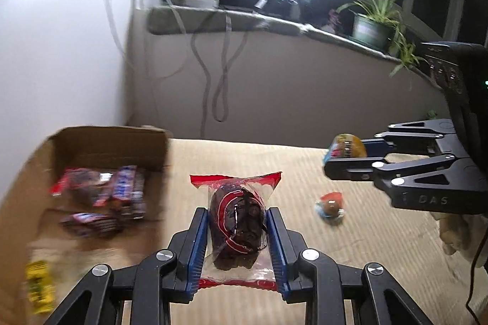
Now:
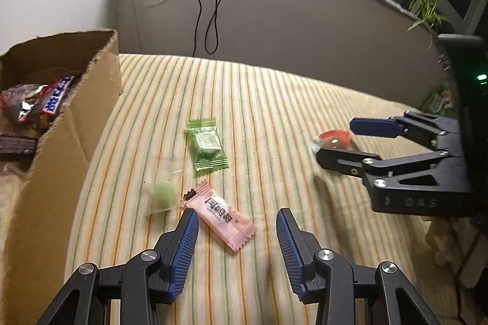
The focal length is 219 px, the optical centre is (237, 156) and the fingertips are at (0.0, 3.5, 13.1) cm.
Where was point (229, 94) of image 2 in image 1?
[252, 174]
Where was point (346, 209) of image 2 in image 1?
[344, 248]
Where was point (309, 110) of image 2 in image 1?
[312, 178]
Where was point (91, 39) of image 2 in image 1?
[144, 135]
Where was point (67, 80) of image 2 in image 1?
[128, 169]
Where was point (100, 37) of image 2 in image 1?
[152, 135]
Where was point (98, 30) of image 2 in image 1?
[149, 128]
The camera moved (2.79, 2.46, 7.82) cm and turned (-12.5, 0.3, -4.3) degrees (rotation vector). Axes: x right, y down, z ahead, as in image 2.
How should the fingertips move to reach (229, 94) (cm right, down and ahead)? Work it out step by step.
Same point in image 1: (252, 174)
Lens distortion: too large to triangulate
Depth by eye: about 21.4 cm
Right of the camera: about -0.8 cm
Down from the camera: about -6.3 cm
Offset = (right, down, depth) - fingertips = (-0.8, -6.3, 21.4) - (0.0, 3.5, 13.1) = (-0.8, -9.8, 8.3) cm
Between the fingers? no
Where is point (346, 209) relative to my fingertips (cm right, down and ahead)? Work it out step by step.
Same point in image 1: (344, 248)
Lens distortion: too large to triangulate
Depth by eye: about 16.0 cm
Right of the camera: about 8.9 cm
Down from the camera: about 4.3 cm
Offset = (right, down, depth) - fingertips = (8.9, 4.3, 16.0) - (0.0, 3.5, 13.1) = (8.9, 0.8, 2.9) cm
Between the fingers? no
